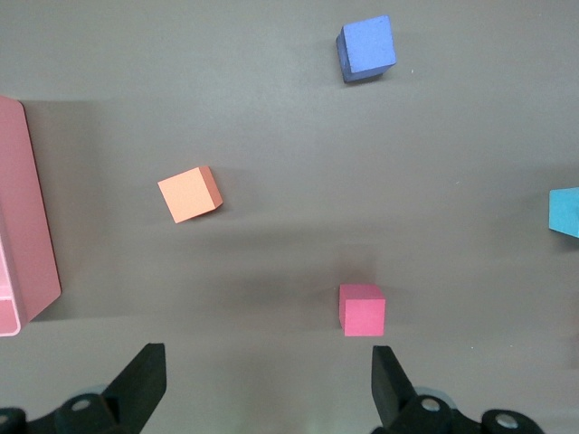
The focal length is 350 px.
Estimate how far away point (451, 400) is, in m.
0.62
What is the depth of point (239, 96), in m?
0.50
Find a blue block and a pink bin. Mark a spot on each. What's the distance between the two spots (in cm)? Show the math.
Blue block: pixel (564, 201), depth ≈ 52.0 cm
Pink bin: pixel (29, 276), depth ≈ 48.5 cm
Difference across the image ≈ 78.2 cm
Depth difference = 52.0 - 48.5 = 3.5 cm
Distance = sqrt(difference across the image^2 + depth difference^2) = sqrt(78.2^2 + 3.5^2) = 78.3 cm
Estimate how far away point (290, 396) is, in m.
0.61
